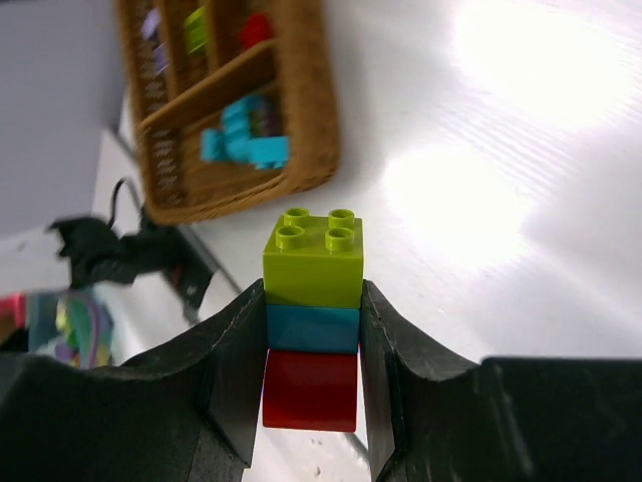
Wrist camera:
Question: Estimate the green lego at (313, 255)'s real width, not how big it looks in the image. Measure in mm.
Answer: 31 mm

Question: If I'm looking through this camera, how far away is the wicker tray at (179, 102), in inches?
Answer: 16.4 in

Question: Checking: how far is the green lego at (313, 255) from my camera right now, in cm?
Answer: 12.2 cm

